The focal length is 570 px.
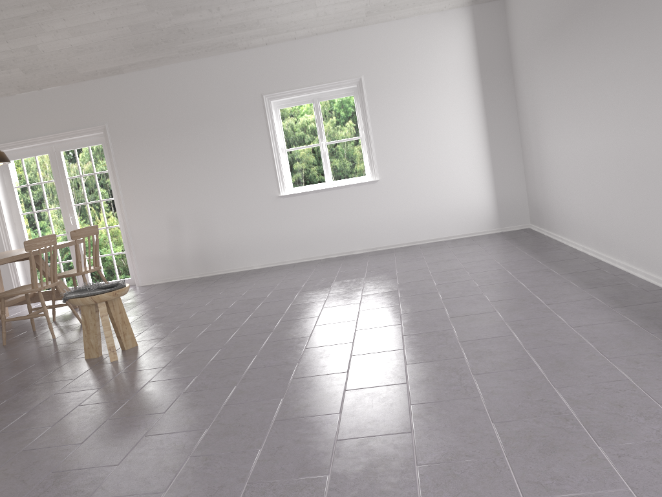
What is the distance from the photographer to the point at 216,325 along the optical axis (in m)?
4.55

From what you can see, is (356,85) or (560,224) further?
(356,85)

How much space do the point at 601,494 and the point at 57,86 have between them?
24.3 ft

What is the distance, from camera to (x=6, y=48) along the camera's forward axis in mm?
6556

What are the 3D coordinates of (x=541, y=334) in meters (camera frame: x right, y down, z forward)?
(1.13, 0.46, 3.08)

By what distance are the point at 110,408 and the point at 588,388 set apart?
235 cm

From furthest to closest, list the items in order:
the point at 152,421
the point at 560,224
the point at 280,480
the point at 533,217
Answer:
the point at 533,217, the point at 560,224, the point at 152,421, the point at 280,480

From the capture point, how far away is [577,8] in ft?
14.2

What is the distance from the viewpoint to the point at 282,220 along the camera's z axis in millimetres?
7126

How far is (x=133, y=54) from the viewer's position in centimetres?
679

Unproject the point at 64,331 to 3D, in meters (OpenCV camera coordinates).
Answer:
(-2.47, 0.77, 5.33)

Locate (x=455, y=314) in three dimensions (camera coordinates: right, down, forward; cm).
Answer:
(81, 43, 374)

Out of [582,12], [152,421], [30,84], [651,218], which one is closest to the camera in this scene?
[152,421]

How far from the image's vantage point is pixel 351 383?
2.83 meters

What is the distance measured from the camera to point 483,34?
21.6 feet

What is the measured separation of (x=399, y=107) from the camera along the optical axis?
679 centimetres

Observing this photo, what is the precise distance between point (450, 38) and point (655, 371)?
5.15 m

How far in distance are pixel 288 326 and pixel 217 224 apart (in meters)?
3.38

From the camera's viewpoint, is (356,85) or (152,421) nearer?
(152,421)

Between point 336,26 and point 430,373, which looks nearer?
point 430,373

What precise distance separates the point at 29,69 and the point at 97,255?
2.57 meters

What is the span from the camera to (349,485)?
1.92m

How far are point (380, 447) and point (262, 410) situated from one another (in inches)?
29.1
